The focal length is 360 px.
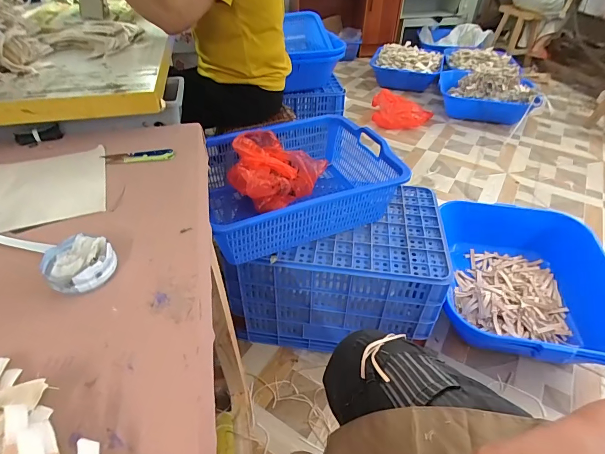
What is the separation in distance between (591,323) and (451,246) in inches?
18.51

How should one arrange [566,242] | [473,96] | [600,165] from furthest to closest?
[473,96]
[600,165]
[566,242]

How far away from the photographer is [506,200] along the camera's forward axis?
172.8 centimetres

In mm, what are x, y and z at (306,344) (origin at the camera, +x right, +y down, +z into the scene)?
(13, 357, 1092)

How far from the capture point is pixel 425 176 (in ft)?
5.87

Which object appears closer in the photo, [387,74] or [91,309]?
[91,309]

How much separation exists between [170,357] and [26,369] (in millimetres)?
129

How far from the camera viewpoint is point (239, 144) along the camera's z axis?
955 mm

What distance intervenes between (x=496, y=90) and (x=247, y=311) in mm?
1950

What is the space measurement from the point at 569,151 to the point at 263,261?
1985 mm

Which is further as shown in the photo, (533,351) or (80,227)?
(533,351)

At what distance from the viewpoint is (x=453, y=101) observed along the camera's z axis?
225.5 cm

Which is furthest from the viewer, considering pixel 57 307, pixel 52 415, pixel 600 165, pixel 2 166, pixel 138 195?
pixel 600 165

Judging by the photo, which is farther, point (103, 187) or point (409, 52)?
point (409, 52)

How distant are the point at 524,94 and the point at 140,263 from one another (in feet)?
7.64

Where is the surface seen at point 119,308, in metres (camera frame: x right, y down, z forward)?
(-0.195, 0.087, 0.382)

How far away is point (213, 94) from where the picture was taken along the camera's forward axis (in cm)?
105.4

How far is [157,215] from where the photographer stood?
499 millimetres

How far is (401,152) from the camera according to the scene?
6.568 ft

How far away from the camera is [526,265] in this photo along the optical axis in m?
1.30

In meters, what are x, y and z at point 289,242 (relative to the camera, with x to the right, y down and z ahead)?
(-0.031, 0.037, 0.868)

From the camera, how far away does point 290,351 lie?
3.589 feet

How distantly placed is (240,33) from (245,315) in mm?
765
